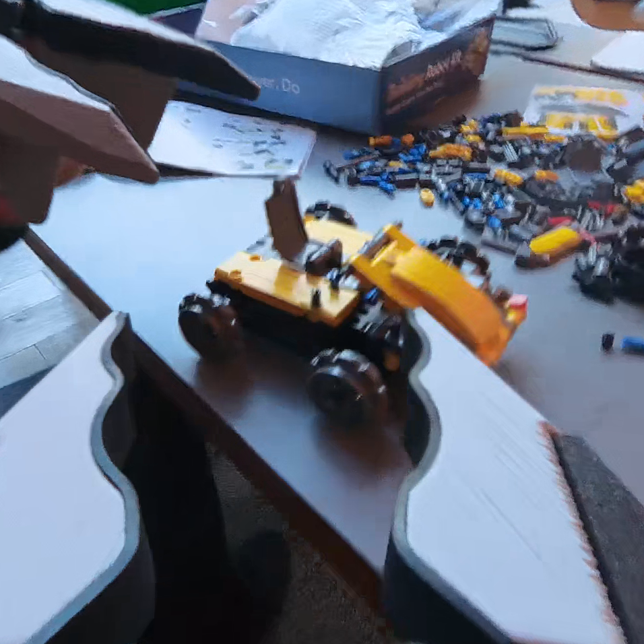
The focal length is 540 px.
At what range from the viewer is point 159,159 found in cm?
46.0

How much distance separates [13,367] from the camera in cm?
125.2

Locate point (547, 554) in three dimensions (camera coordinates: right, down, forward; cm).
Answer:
(2.9, 3.1, 7.3)

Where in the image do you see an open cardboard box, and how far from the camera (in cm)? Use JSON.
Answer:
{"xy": [327, 88], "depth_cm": 49.7}

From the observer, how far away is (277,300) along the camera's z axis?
26.1cm

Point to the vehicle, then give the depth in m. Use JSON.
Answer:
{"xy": [326, 302], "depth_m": 0.255}

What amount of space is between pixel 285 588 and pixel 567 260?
71.6 centimetres

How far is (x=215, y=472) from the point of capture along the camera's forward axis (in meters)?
1.020

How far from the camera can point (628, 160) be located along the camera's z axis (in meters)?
0.438

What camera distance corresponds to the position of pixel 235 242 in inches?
14.79

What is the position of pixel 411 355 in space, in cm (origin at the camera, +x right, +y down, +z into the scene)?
(2.0, 0.9, 13.2)

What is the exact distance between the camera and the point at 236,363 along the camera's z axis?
279 mm

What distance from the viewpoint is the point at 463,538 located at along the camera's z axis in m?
0.074
